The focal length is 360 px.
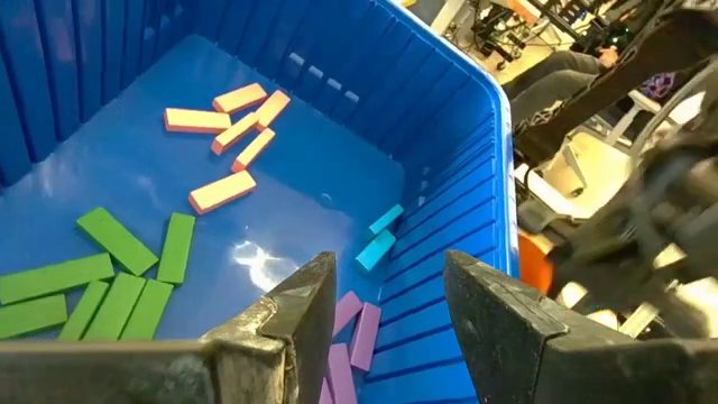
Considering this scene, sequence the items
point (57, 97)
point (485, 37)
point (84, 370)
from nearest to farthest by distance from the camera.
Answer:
1. point (84, 370)
2. point (57, 97)
3. point (485, 37)

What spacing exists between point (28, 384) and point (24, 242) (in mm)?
279

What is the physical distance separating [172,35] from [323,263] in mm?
376

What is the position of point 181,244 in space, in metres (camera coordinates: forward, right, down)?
(0.277, -0.138, 0.030)

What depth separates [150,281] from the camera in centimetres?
25.2

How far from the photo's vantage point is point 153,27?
32.6 centimetres

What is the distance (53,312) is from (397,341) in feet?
0.787

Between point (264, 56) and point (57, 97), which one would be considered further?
point (264, 56)

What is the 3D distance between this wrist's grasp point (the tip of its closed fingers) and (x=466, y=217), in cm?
20.8

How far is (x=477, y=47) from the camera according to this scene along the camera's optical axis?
3076 millimetres

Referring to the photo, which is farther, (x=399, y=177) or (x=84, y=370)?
(x=399, y=177)

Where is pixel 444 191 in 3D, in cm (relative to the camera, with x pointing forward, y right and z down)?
(36.4, 8.3, -1.4)

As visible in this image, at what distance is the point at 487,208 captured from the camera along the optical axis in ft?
0.927

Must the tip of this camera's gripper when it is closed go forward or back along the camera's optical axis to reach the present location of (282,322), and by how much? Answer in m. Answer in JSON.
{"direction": "back", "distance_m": 0.046}

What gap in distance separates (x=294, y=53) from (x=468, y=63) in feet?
0.620

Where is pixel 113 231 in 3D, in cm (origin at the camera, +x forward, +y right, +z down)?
(25.8, -17.8, 1.9)

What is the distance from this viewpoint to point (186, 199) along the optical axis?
1.006 ft

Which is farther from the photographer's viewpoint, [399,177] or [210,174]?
[399,177]

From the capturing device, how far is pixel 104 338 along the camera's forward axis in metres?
0.224

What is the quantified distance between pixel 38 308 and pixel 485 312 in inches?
10.46

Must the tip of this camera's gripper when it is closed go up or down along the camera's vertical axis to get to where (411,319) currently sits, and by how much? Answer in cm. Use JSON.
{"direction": "down", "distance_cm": 7.7}

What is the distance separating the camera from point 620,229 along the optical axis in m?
0.313

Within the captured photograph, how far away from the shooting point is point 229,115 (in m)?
0.369

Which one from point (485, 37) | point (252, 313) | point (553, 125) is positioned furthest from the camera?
point (485, 37)

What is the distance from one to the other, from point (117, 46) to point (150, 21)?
46 millimetres

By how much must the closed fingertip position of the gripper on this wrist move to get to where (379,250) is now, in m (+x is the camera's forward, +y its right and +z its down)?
(0.272, 0.009, 0.029)

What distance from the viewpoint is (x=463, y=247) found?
284mm
